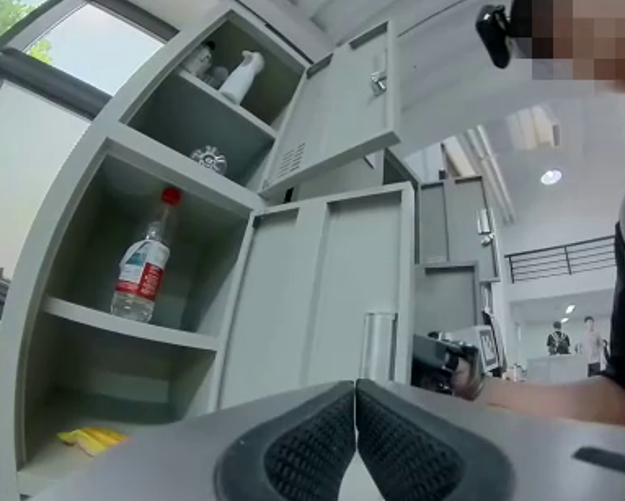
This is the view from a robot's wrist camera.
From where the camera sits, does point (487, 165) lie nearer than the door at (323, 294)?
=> Nope.
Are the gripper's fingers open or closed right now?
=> The gripper looks closed, with its two fingertips meeting in the middle.
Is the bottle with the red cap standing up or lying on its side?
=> The bottle is standing upright on its shelf.
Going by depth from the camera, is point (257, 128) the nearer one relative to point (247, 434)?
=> Nope.
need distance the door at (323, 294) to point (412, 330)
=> 0.113m.
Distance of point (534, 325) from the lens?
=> 4.268m.
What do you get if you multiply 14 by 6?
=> 14 multiplied by 6 is 84.
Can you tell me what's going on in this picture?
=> A gripper with black textured fingers faces grey metal lockers holding a few items, with a person's arm reaching in from the right and other people in the background of a bright indoor space.
